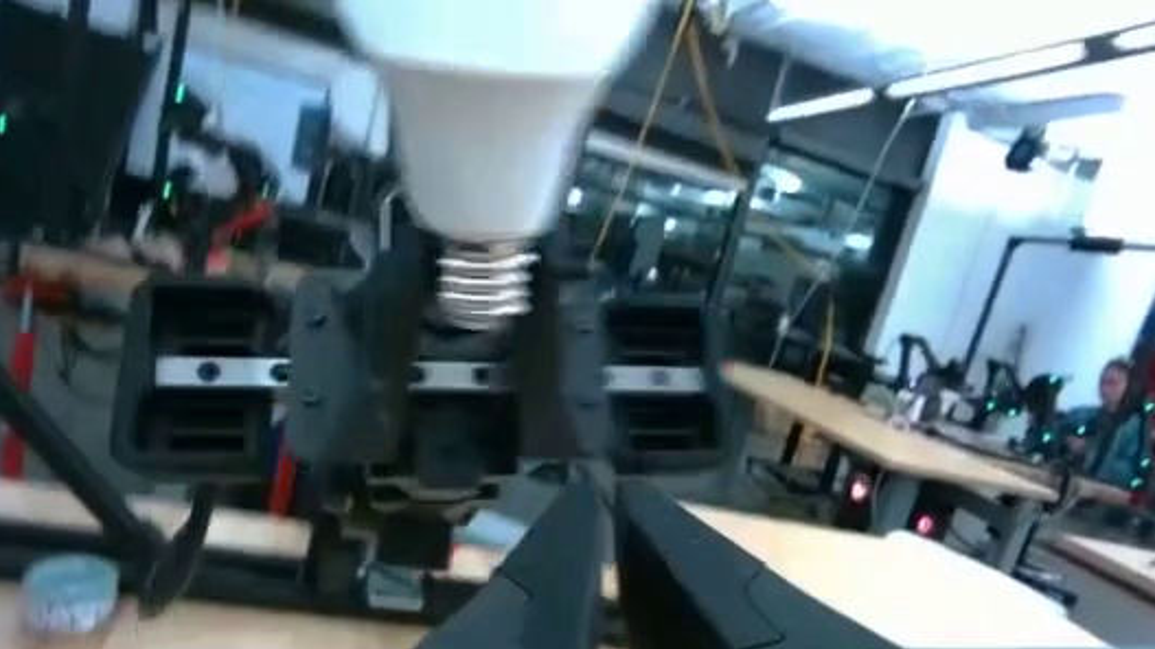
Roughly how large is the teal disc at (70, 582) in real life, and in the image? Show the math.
Actual size ≈ 6.2 cm
Edges: (70, 553), (70, 634)
Size in pixels = 634 − 553 = 81 px
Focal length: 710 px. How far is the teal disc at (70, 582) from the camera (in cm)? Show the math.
Depth = focal length × actual size ÷ size in pixels = 710 × 6.2 ÷ 81 = 54.3 cm
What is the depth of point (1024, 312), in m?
4.02
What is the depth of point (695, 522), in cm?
8.9
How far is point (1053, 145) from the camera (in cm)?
428.2
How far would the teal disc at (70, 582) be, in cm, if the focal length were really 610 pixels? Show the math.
Depth = focal length × actual size ÷ size in pixels = 610 × 6.2 ÷ 81 = 46.7 cm
